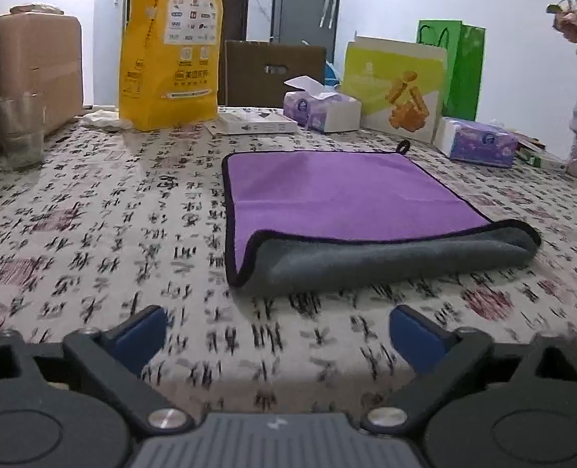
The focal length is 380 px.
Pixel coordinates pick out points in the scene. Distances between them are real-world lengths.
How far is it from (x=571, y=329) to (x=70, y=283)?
0.382m

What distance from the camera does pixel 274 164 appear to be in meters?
0.479

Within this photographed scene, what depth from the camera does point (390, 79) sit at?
2.245 feet

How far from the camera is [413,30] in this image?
5.295 feet

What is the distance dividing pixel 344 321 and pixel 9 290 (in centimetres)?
24.1

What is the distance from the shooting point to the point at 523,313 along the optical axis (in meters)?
0.245

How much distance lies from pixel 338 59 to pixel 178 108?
2702 millimetres

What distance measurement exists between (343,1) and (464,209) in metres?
3.000

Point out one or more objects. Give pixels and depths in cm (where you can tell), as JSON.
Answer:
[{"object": "towel", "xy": [362, 214], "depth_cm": 37.0}, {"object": "yellow bag", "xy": [170, 48], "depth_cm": 56.2}, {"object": "drinking glass", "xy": [17, 128]}, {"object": "pale tablecloth", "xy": [120, 234], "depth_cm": 30.6}]

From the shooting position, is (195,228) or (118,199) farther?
(118,199)

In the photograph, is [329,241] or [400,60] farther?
[400,60]

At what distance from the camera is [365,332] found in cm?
22.8

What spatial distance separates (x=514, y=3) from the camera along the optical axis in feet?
2.875

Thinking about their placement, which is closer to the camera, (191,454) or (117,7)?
(191,454)

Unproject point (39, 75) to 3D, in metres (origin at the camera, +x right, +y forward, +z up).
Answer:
(-0.410, 0.477, 0.257)

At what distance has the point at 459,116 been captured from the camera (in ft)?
2.392

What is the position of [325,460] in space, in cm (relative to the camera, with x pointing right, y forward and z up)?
(0.6, 5.0, -3.5)

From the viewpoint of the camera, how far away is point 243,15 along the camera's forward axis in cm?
422.2
